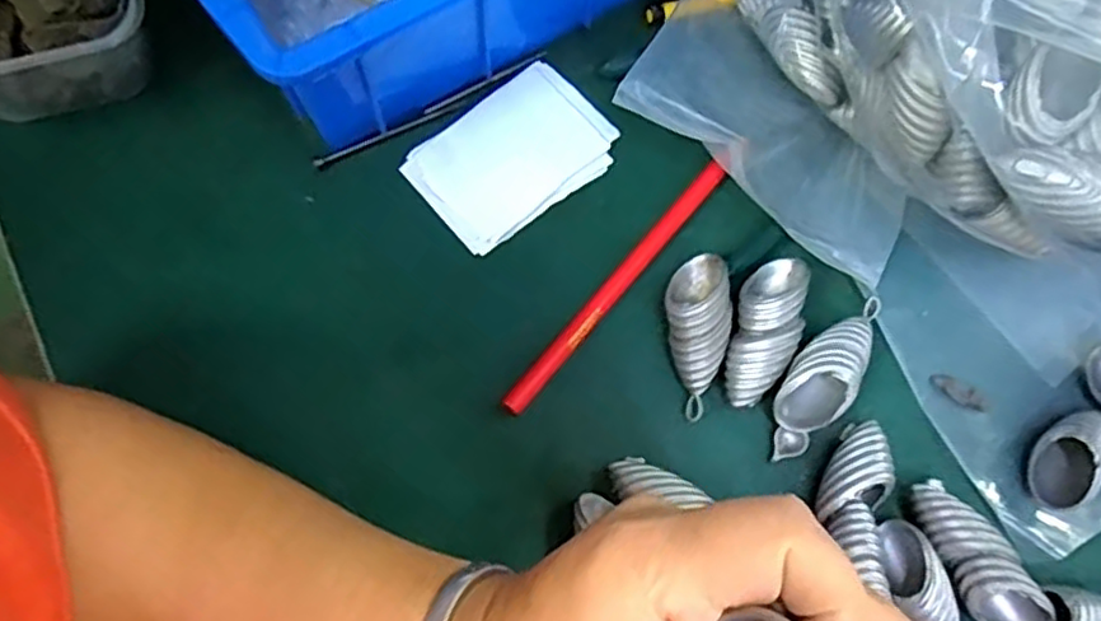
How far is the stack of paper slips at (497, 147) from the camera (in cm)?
35.0
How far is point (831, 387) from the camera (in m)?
0.308
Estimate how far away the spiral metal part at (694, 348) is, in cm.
32.0
